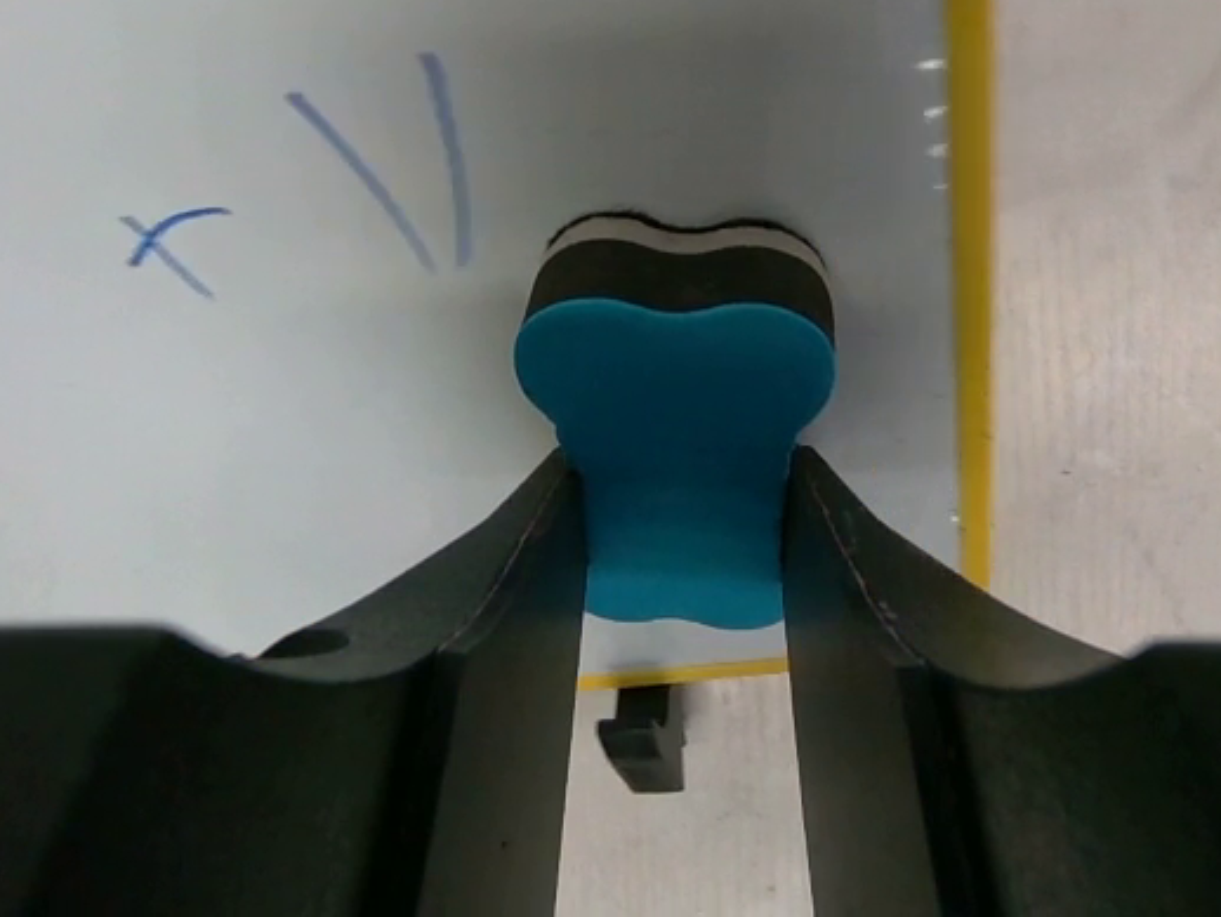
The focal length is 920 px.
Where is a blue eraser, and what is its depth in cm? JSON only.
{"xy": [675, 350], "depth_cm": 12.6}
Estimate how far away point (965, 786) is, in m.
0.055
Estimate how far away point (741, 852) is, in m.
0.241
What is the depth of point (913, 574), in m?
0.094
